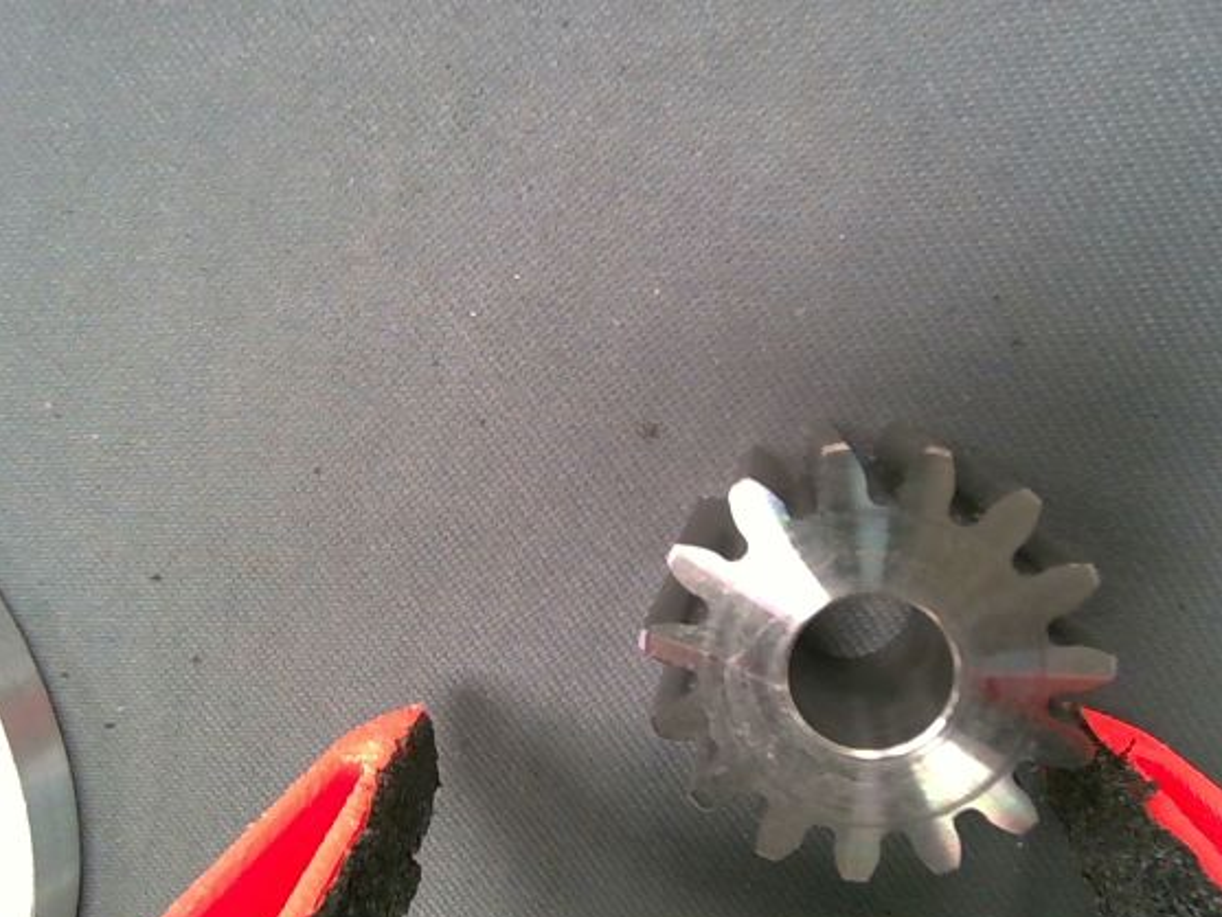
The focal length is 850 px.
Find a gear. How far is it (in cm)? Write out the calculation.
Position in the image: (801, 725)
Endpoints: (761, 794), (1021, 489)
Apparent size = √((1021 − 761)² + (794 − 489)²) = 401 px
Physical size ≈ 3.7 cm
Distance from the camera = focal length × physical size / apparent size = 850 × 3.7 / 401 = 7.8 cm
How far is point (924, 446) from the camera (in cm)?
8.4
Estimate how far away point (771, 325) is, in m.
0.095
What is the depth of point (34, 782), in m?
0.112
